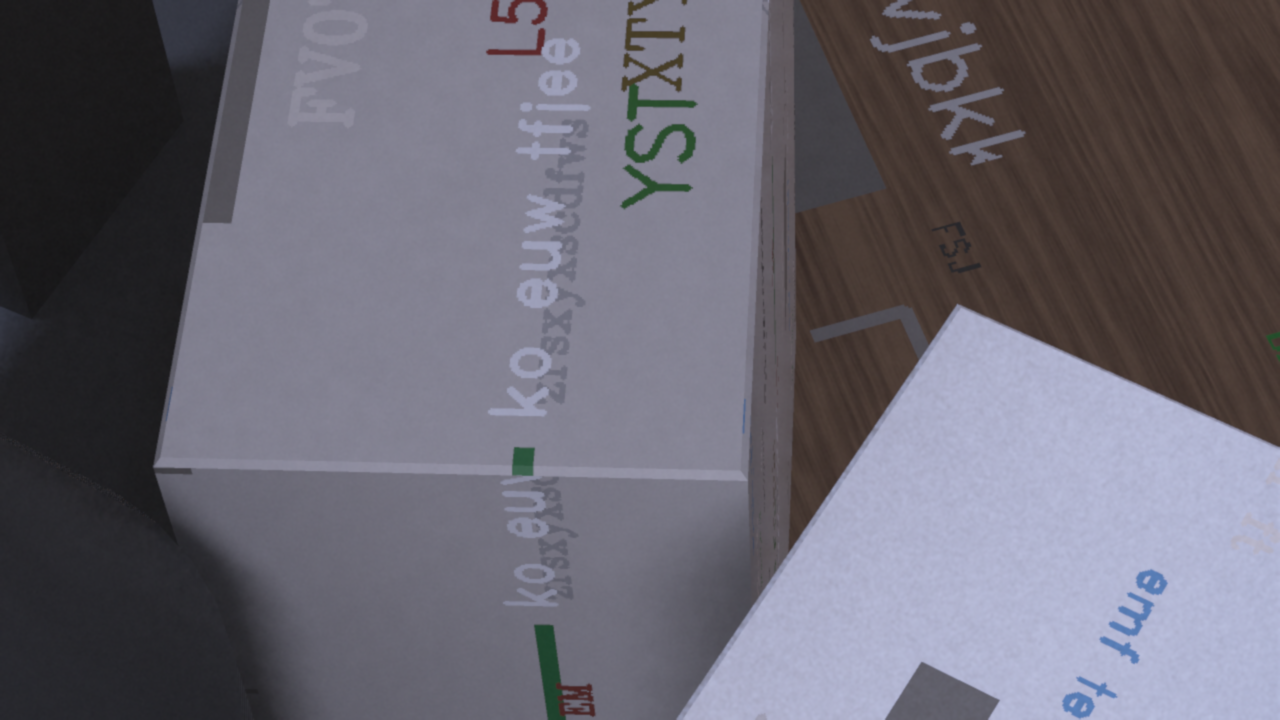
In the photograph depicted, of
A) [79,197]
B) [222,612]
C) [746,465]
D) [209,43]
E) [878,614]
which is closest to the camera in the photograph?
[878,614]

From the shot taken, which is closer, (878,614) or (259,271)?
(878,614)

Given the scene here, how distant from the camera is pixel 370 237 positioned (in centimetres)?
35.1

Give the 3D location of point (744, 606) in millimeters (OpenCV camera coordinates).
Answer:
(12, 29, 351)

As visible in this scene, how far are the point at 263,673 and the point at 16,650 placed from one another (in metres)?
0.080

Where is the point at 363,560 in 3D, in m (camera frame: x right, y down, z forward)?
(-0.032, 0.023, 0.348)

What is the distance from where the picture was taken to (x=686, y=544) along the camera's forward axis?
341 millimetres

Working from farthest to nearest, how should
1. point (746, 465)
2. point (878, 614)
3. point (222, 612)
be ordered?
point (222, 612)
point (746, 465)
point (878, 614)

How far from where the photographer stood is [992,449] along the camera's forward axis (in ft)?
1.028

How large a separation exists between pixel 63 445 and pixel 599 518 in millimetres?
247

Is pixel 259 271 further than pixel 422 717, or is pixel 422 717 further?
pixel 422 717

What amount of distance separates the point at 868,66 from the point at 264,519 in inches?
11.93

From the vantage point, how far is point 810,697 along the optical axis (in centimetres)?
29.7

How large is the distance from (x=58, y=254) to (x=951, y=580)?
1.029 ft

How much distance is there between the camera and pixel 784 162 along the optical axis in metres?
0.464

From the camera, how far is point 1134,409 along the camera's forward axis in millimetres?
315

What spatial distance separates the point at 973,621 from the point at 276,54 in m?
0.121

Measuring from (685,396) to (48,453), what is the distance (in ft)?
0.832

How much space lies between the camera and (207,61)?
0.616m

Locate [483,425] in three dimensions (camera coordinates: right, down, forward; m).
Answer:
(-0.017, 0.007, 0.334)

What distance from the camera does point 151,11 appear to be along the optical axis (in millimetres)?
579

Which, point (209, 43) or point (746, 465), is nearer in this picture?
point (746, 465)

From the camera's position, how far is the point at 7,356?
57.4cm
